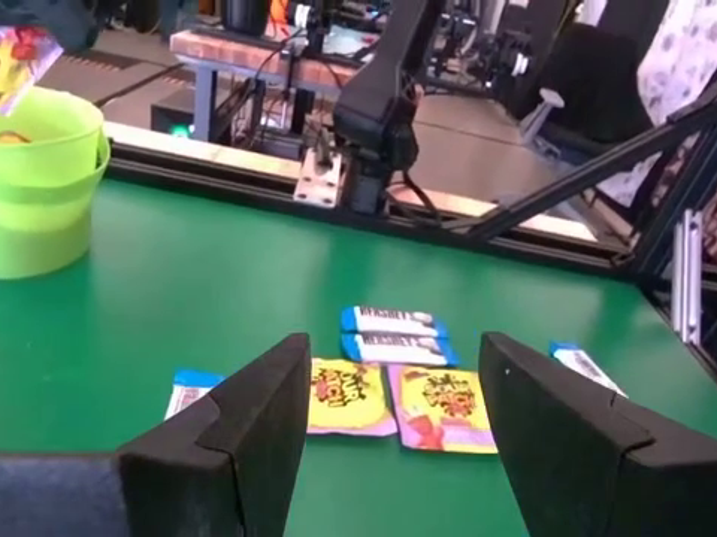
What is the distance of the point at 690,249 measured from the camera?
0.55 meters

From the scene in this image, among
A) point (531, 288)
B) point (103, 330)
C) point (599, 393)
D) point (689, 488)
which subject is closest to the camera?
point (689, 488)

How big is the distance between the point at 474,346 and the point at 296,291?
0.547 feet

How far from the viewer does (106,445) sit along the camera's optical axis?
0.28 metres

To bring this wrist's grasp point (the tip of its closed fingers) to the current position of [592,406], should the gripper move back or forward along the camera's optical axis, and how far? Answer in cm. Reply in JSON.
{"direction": "back", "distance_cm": 3.9}

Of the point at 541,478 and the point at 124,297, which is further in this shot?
the point at 124,297

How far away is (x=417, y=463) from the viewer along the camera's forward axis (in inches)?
12.18

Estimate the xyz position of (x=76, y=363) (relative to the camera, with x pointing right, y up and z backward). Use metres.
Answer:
(-0.189, -0.064, -0.321)

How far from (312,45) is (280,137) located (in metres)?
1.01

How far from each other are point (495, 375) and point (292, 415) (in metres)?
0.04

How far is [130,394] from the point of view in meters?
0.31

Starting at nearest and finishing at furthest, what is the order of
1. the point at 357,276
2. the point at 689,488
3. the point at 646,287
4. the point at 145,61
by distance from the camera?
the point at 689,488
the point at 357,276
the point at 646,287
the point at 145,61

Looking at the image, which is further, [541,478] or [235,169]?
[235,169]

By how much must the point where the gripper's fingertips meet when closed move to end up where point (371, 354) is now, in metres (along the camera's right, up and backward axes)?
(0.000, -0.048, -0.271)

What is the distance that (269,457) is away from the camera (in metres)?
0.07

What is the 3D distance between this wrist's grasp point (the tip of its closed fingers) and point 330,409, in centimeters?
22.9

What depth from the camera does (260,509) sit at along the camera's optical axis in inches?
2.70

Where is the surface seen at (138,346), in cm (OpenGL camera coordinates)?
(-15.8, -5.6, -34.4)

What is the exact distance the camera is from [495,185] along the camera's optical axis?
3059 mm

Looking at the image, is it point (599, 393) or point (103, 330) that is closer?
point (599, 393)

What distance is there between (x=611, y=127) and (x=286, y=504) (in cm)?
307.4

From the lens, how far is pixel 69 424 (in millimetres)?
281

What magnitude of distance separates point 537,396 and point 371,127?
0.46 m

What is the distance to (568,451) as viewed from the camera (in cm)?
7.1

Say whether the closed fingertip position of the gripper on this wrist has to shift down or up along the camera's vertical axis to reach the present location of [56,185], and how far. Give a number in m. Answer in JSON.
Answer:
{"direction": "up", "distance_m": 0.080}

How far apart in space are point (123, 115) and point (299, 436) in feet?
11.20

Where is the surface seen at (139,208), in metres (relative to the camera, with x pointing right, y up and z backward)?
(-0.233, 0.064, -0.512)
